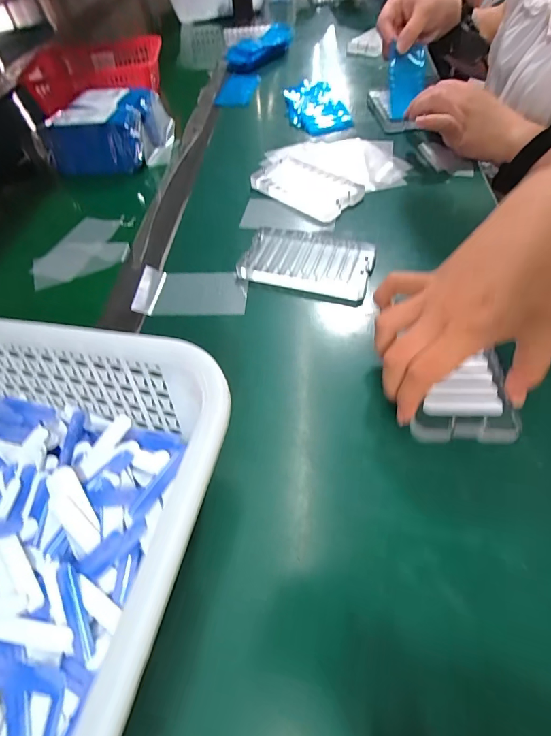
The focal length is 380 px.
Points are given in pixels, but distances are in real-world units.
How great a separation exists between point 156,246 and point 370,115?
1.234 feet

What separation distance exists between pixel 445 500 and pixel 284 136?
512 millimetres

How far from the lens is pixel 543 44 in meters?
0.449

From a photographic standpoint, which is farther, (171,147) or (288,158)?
(171,147)

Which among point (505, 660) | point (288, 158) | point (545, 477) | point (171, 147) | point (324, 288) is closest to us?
point (505, 660)

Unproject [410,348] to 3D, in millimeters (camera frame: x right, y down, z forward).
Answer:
(85, -12, 242)

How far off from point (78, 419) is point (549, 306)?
0.973ft

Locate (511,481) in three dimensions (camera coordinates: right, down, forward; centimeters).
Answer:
(15.1, 7.2, 24.8)

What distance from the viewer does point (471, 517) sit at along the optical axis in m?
0.237

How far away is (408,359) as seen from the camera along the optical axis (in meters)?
0.240

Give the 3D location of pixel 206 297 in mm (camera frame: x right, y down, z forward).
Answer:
(-65, -66, 361)

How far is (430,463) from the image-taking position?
0.842ft

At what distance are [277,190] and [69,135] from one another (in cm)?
28.5

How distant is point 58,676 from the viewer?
191 millimetres

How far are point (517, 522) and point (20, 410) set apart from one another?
1.089ft

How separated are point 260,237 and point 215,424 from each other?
262mm

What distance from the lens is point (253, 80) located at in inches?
26.77

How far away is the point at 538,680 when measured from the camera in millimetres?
189

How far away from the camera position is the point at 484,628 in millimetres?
202

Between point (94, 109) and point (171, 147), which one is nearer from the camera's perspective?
point (94, 109)

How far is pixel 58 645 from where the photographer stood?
0.195 m

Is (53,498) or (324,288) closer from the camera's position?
(53,498)

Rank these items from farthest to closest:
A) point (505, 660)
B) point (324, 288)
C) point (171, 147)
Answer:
point (171, 147), point (324, 288), point (505, 660)
